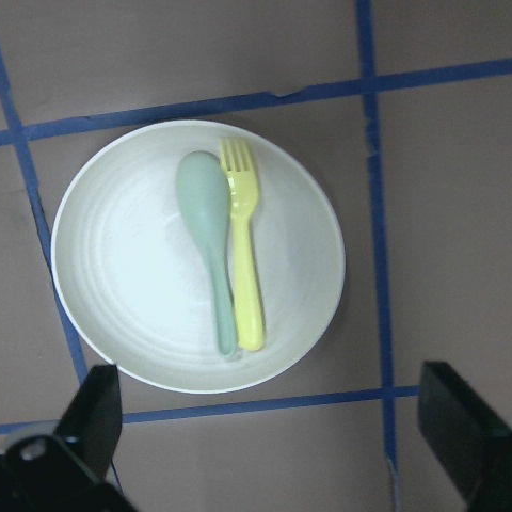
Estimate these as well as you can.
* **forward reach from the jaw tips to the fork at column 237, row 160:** 18 cm
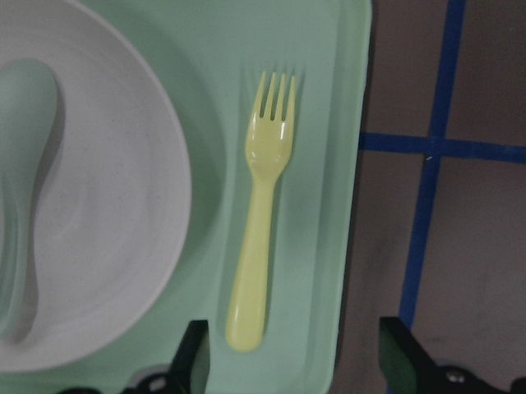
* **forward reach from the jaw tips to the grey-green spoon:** 5 cm
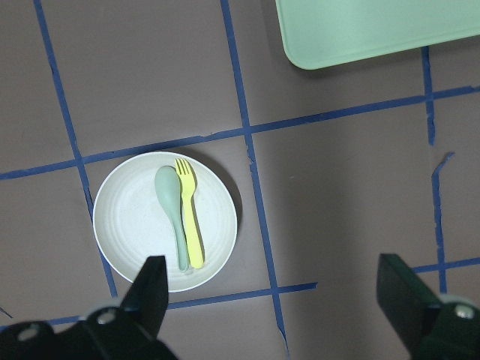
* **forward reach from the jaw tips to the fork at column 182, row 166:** 31 cm
